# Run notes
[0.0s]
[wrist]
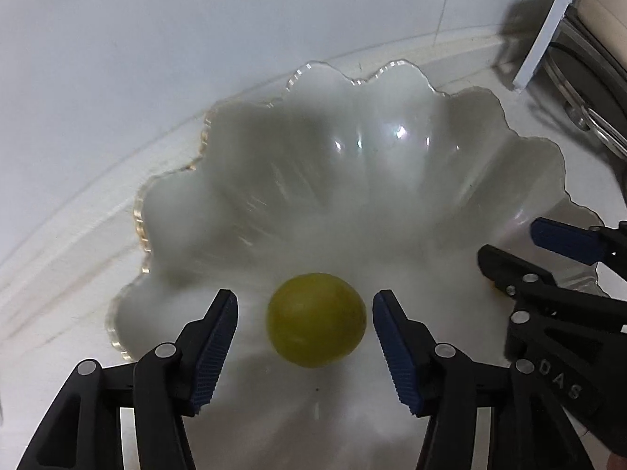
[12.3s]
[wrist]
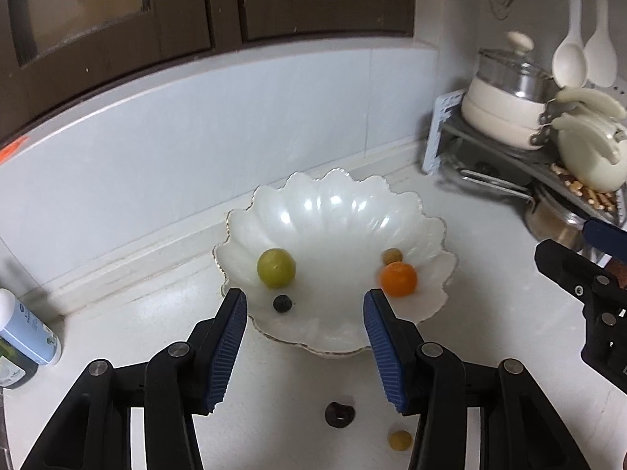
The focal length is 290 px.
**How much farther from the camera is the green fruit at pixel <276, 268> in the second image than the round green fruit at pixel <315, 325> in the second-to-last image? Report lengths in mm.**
218 mm

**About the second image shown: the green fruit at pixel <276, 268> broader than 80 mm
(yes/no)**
No

